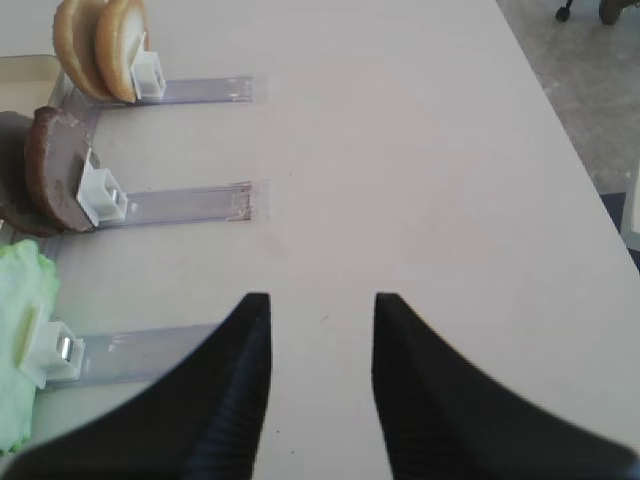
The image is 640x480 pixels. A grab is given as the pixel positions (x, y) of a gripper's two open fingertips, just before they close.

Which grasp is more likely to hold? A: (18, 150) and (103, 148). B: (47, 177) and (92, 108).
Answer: A

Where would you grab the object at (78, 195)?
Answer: [[22, 139], [104, 158]]

